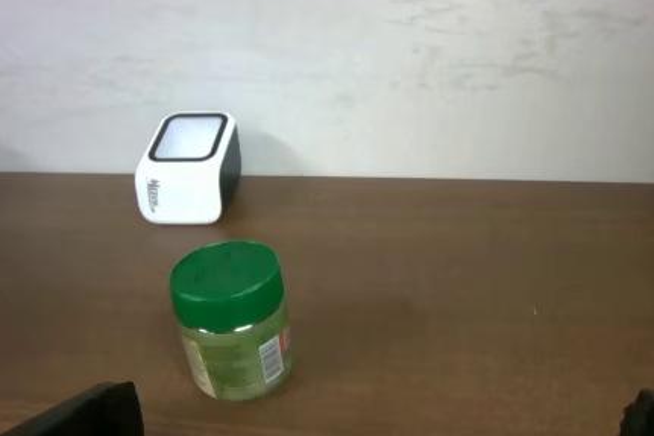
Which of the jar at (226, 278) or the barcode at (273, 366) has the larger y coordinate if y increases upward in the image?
The jar.
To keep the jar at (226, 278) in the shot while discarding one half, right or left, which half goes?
Right.
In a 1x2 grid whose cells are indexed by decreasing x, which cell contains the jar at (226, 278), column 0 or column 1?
Column 1.
